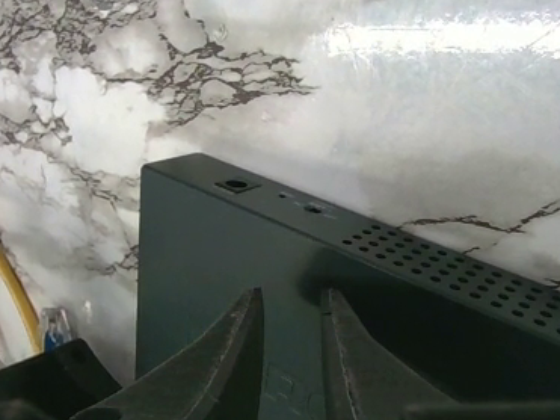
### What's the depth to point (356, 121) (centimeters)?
16.4

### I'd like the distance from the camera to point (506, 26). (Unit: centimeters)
13.4

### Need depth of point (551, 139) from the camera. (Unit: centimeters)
13.3

